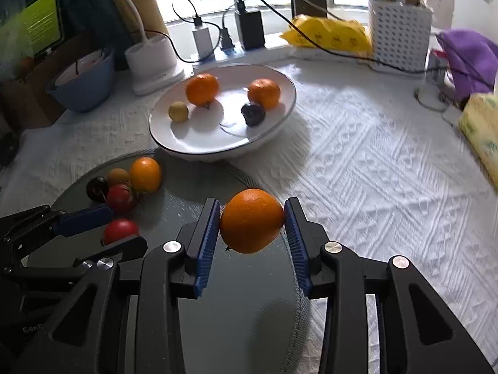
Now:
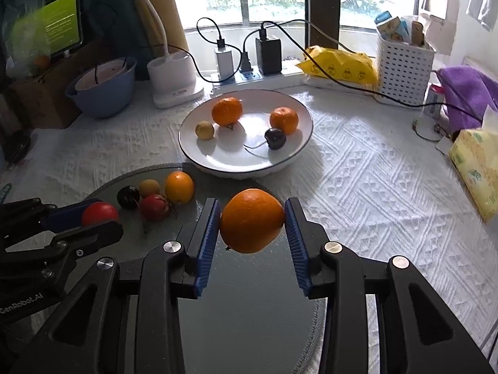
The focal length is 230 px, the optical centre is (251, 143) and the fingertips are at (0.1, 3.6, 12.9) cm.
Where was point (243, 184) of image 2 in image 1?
[216, 167]
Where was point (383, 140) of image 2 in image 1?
[380, 110]
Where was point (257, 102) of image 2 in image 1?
[236, 78]
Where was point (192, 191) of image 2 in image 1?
[159, 178]
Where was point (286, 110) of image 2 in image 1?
[265, 81]
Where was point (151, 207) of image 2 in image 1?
[115, 198]
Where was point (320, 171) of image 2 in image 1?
[306, 148]
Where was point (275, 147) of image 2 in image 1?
[254, 124]
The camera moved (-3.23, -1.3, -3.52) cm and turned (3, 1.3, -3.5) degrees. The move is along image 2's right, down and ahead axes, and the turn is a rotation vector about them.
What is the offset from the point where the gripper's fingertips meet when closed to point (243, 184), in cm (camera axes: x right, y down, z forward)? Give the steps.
Same point in image 1: (216, 167)
Lens distortion: small
Without the rotation = (216, 167) rotated by (-3, -1.3, 3.5) degrees = (209, 177)
Disparity in x = 209 − 243 = -34 px
Pixels from centre = 209 − 251 = -42 px
Depth = (focal length × move right − pixels from centre × move ahead) ÷ disparity = (230 × (-3.23) − (-42) × (-3.52)) ÷ (-34) = (-742.9 − 147.84) ÷ (-34) = -890.74 ÷ (-34) = 26.2 cm
Right of the camera = (x − centre x) × depth ÷ focal length = (243 − 251) × 26.2 ÷ 230 = -0.9 cm
Down from the camera = (y − centre y) × depth ÷ focal length = (184 − 143) × 26.2 ÷ 230 = 4.7 cm
From the fingertips = (right, down, depth) − fingertips = (-0.9, 4.7, 26.2) − (0.1, 3.6, 12.9) = (-1.0, 1.1, 13.3) cm
Is that point where the fingertips would close? no
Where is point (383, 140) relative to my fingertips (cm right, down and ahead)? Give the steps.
Same point in image 1: (380, 110)
Lens distortion: too large to triangulate
Depth by eye ≈ 28.6 cm
Right of the camera ≈ 18.7 cm
Down from the camera ≈ -0.5 cm
From the fingertips = (right, down, depth) − fingertips = (18.7, -0.5, 28.6) − (0.1, 3.6, 12.9) = (18.6, -4.1, 15.7) cm
Is that point where the fingertips would close? no
